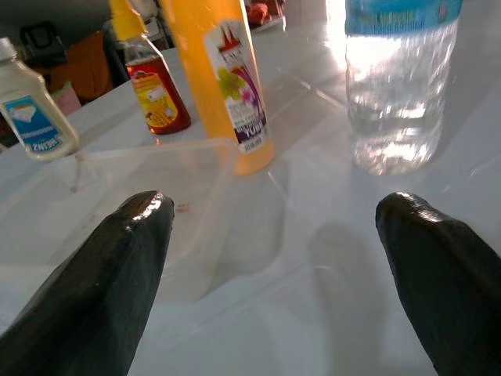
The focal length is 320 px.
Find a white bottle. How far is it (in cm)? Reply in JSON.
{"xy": [401, 42], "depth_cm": 17.2}
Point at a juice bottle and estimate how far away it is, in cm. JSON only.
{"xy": [209, 29], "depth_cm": 20.8}
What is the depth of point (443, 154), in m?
0.21
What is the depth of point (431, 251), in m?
0.07
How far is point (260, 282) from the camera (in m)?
0.17
